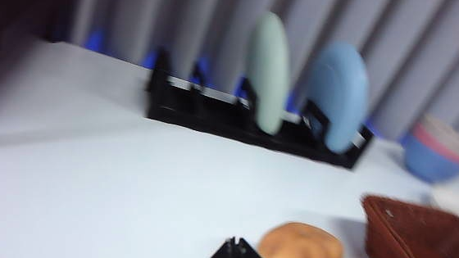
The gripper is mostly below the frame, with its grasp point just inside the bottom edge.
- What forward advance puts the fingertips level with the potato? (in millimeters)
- 174 millimeters.
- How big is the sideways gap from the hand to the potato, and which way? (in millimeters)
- 59 millimeters right.
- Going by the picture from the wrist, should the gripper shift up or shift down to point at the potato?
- Down.
